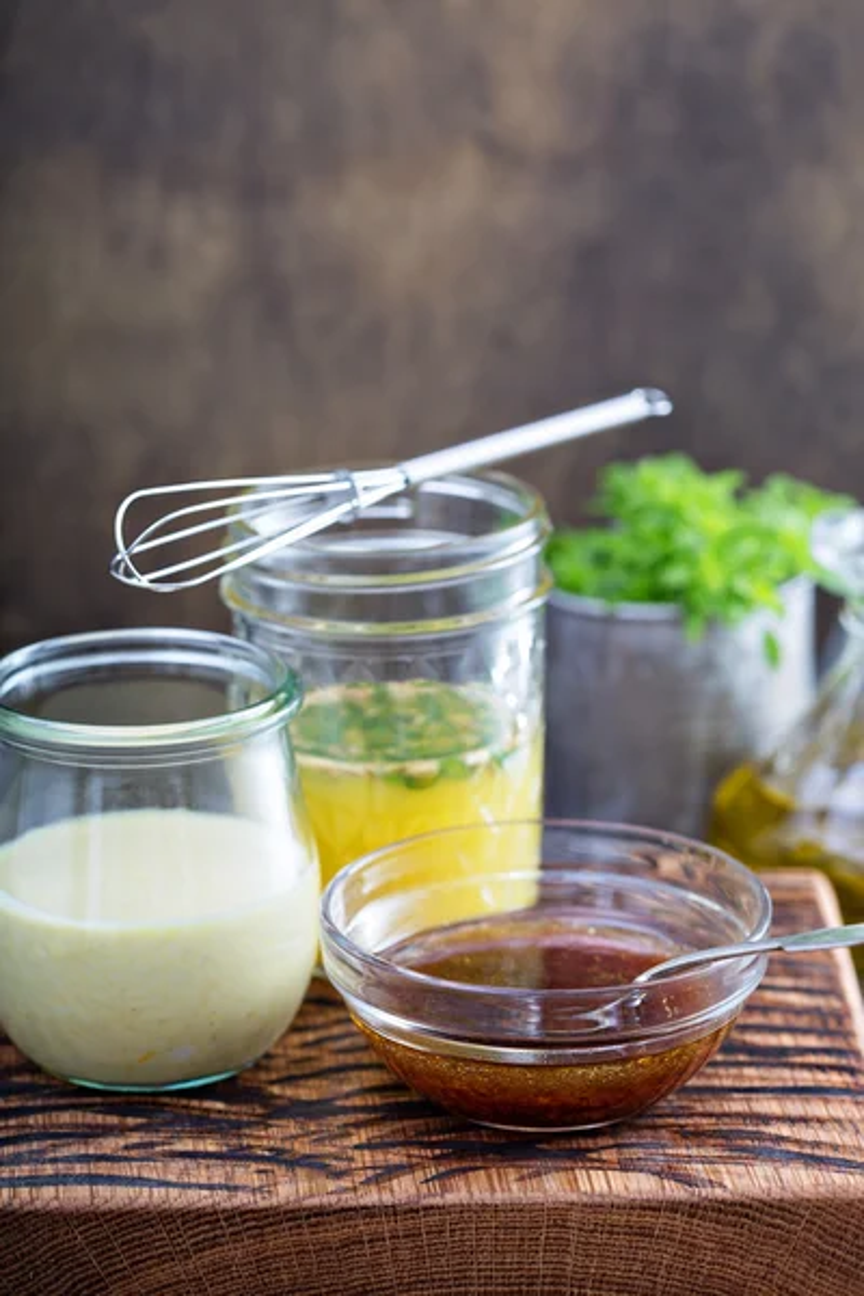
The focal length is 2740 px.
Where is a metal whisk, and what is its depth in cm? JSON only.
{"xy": [331, 495], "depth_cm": 79.0}
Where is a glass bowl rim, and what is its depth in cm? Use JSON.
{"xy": [541, 994], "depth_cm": 66.9}
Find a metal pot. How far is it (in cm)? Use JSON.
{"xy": [664, 705], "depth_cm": 92.1}
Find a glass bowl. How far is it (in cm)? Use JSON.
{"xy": [543, 966], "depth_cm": 71.3}
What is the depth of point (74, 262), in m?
1.013
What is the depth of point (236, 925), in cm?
69.0
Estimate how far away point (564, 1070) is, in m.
0.668
